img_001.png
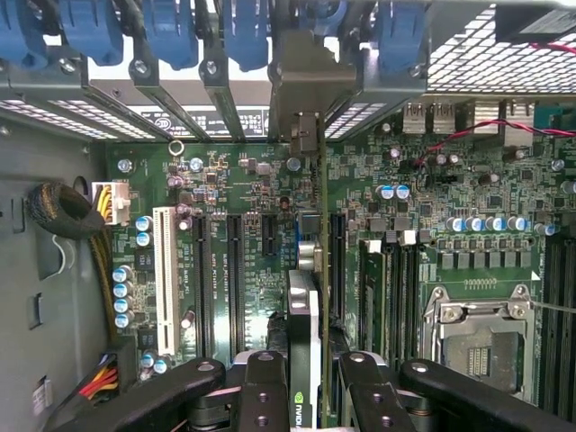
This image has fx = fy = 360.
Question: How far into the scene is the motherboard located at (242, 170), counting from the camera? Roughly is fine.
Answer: around 21 cm

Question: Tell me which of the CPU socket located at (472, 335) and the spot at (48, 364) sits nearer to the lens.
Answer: the spot at (48, 364)

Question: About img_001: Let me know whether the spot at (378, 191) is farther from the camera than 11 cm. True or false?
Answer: true

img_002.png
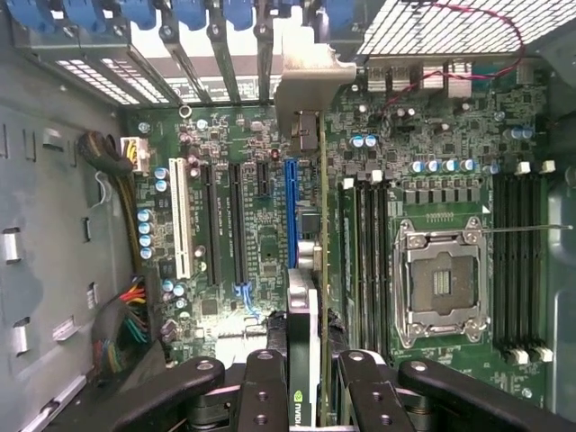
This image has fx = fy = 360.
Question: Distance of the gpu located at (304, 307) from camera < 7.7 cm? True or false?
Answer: false

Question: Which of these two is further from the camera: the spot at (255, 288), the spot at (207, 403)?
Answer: the spot at (255, 288)

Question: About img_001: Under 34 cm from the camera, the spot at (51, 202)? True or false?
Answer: true

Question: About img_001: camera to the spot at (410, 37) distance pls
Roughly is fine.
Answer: around 9 cm

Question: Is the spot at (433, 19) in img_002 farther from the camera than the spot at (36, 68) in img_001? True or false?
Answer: true

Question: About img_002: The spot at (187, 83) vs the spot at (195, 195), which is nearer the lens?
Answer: the spot at (187, 83)

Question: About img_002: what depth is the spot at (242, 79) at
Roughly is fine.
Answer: around 21 cm

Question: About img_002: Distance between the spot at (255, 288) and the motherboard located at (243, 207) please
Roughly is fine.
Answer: around 6 cm

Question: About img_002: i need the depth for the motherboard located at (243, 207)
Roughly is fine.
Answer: around 27 cm

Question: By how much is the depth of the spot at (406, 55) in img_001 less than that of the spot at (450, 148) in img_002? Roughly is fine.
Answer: 17 cm

